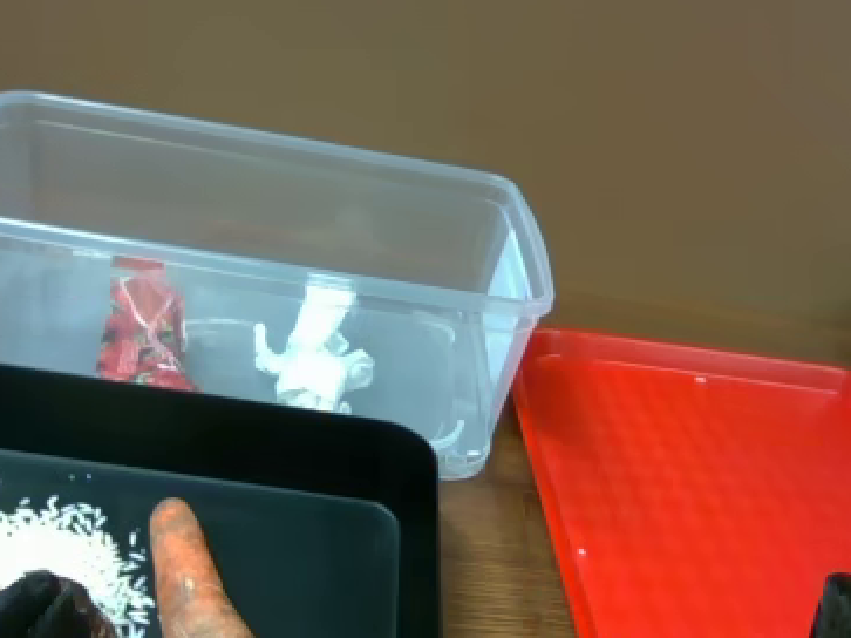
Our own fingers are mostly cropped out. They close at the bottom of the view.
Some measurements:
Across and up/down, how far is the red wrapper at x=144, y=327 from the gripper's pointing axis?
Left 13.5 centimetres and down 6.9 centimetres.
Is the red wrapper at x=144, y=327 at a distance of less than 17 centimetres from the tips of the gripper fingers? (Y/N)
N.
